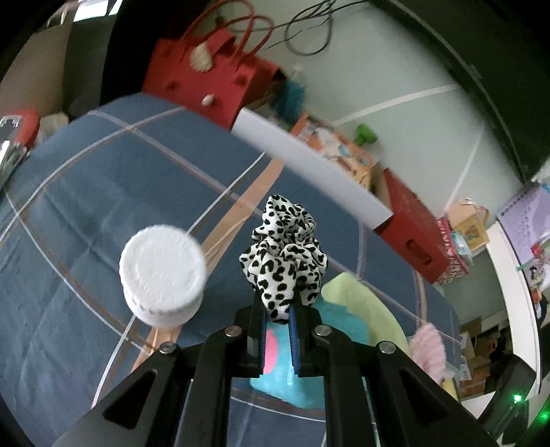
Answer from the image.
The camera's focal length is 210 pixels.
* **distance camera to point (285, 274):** 0.103 m.
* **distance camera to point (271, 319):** 0.102 m.
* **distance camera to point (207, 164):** 0.286 m.
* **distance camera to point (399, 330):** 0.193 m.
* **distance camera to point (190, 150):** 0.285 m.
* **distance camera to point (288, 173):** 0.375 m.
